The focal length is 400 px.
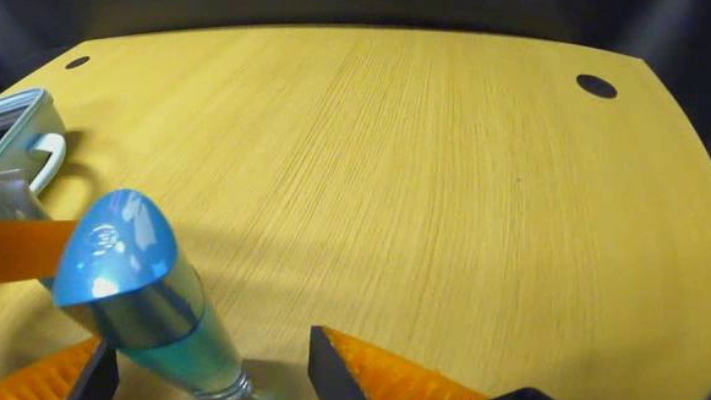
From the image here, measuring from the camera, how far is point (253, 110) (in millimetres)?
411

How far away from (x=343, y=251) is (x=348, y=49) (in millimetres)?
366

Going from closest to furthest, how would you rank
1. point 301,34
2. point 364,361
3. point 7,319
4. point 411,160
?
point 364,361 < point 7,319 < point 411,160 < point 301,34

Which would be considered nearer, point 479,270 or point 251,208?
point 479,270

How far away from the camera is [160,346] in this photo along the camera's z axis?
10.4cm

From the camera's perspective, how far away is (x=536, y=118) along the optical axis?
0.380m

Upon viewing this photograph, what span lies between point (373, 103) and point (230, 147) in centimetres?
16.0

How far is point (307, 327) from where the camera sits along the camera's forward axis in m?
0.226

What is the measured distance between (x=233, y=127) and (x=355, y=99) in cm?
13.6

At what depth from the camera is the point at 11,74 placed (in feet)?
2.587

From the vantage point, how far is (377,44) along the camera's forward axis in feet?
1.719

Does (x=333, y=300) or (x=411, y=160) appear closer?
(x=333, y=300)

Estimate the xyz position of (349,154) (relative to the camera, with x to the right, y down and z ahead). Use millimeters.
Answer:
(-5, -44, 348)

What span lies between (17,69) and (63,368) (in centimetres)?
122.2

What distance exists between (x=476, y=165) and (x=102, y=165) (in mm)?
368

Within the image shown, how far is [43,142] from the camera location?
0.300m

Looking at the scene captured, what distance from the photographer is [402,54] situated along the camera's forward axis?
49.7 centimetres

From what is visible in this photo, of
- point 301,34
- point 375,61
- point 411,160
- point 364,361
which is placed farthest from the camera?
point 301,34

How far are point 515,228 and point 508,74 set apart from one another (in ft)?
0.882

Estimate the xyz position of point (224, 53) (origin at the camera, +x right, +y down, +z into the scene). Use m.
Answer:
(-0.188, -0.257, 0.542)

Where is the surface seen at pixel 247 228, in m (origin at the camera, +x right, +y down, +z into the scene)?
(-0.079, 0.024, 0.285)

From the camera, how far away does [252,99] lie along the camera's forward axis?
0.427 m

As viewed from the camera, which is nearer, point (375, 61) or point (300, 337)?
point (300, 337)
